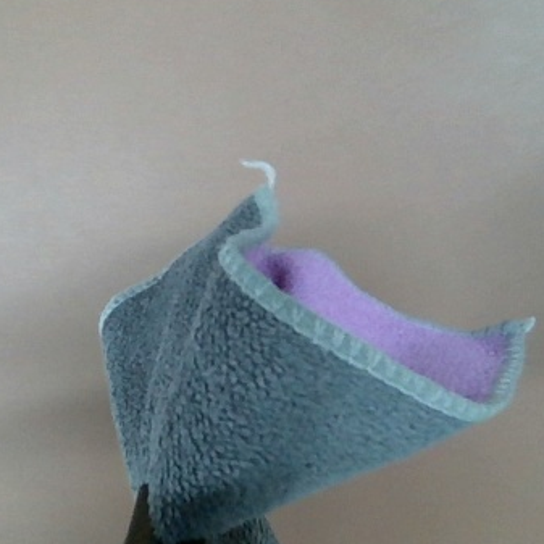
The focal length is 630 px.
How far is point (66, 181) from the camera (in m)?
0.535
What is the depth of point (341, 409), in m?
0.120
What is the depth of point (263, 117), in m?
0.475
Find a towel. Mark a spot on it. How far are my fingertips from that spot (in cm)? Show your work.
Where the fingertips would meet: pixel (175, 515), depth ≈ 16.4 cm
Towel: pixel (268, 383), depth ≈ 12.2 cm
Forward = object depth - fingertip depth = 12.2 - 16.4 = -4.2 cm
Right of the fingertips ≈ 2.1 cm
Down from the fingertips ≈ -4.1 cm
Distance = √(forward² + right² + down²) = √((-4.2)² + 2.1² + (-4.1)²) = 6.2 cm
